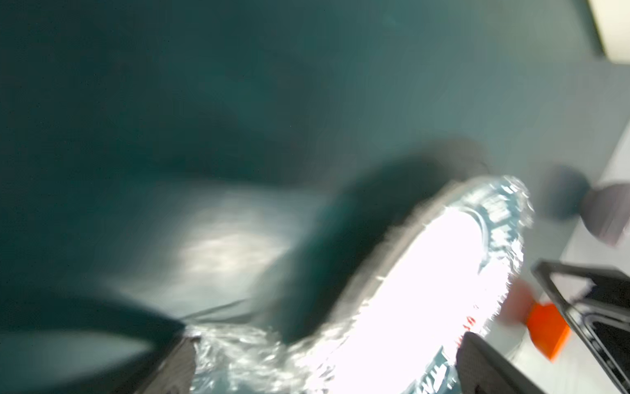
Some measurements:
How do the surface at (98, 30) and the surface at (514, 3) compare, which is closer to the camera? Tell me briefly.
The surface at (98, 30) is nearer the lens.

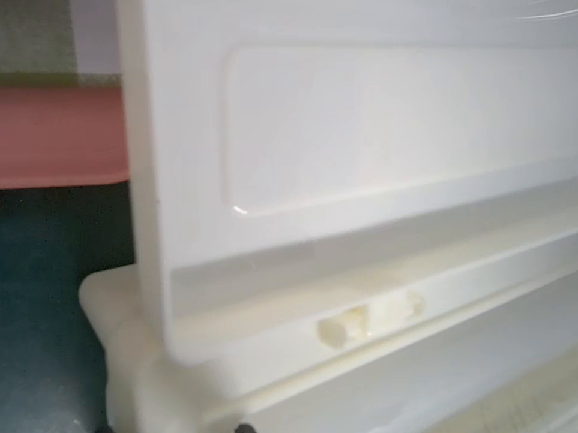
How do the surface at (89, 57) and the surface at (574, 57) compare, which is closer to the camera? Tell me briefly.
The surface at (89, 57) is nearer the lens.

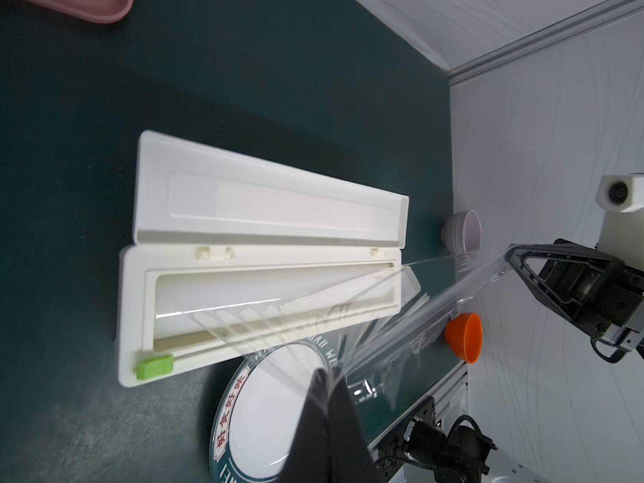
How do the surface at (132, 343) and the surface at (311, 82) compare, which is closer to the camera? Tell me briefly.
The surface at (132, 343) is nearer the lens.

